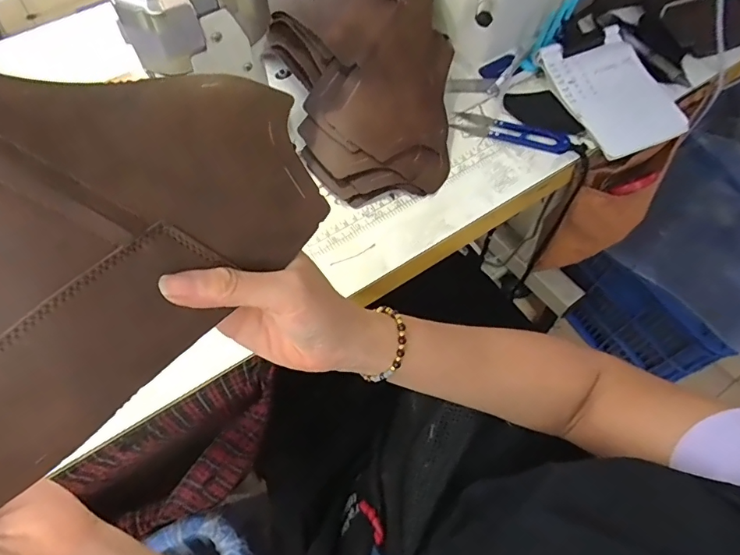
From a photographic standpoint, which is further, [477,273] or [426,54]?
[477,273]

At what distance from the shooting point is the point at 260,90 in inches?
10.04

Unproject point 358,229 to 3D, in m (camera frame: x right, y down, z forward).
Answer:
(-0.011, -0.044, 0.428)

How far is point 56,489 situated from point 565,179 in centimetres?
48.1

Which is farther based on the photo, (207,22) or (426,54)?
(426,54)

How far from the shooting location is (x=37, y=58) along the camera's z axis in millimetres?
516

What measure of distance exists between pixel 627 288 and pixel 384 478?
778 millimetres

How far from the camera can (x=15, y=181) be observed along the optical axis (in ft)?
0.633

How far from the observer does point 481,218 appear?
0.438 metres

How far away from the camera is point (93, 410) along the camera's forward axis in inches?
8.65

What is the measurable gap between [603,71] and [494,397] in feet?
1.262

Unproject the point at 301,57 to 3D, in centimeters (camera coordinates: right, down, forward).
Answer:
(-6.8, -21.7, 45.8)

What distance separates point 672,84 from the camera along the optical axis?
497mm

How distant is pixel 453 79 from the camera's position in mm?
521

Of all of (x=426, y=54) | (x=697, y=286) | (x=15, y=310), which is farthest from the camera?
(x=697, y=286)

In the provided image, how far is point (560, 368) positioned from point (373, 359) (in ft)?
0.488

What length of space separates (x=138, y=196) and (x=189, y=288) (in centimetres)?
4.8

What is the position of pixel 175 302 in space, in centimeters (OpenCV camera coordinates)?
(-9.1, 1.2, 21.7)

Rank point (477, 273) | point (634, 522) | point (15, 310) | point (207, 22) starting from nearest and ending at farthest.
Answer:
point (15, 310)
point (634, 522)
point (207, 22)
point (477, 273)

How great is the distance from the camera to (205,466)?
16.12 inches

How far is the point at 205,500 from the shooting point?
1.504 ft

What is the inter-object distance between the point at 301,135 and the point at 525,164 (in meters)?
0.220

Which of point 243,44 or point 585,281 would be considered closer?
point 243,44
